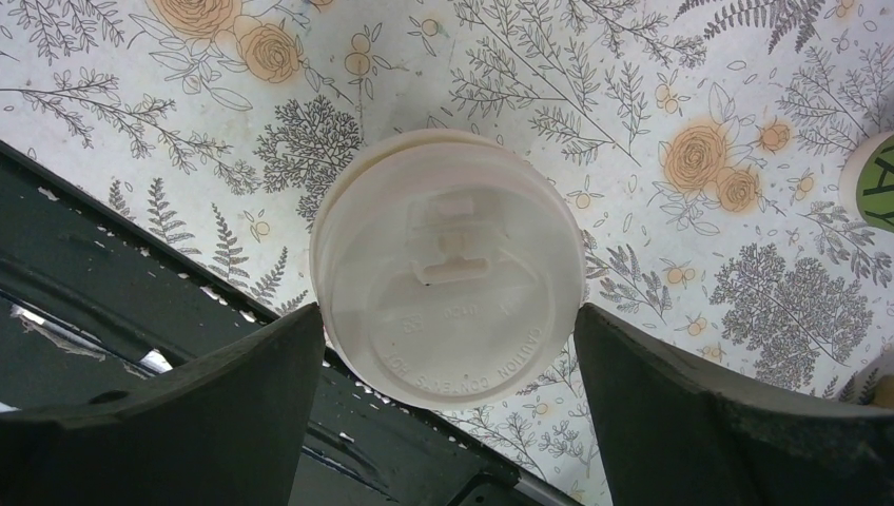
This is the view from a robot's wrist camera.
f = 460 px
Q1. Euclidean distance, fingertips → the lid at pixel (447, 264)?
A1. about 2.5 cm

